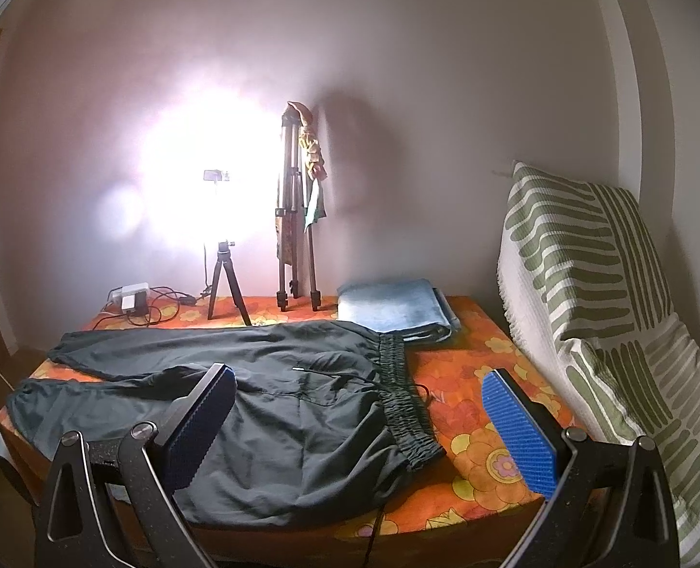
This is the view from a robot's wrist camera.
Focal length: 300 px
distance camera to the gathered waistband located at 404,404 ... 37.6 centimeters.
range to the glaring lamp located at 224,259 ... 62.1 centimeters.
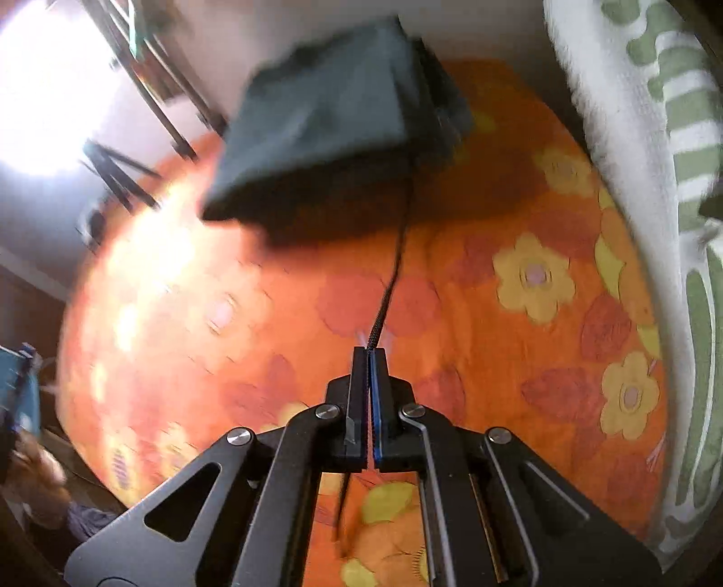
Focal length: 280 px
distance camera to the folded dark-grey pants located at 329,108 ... 19.7 centimeters.
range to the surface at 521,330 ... 16.4 centimeters.
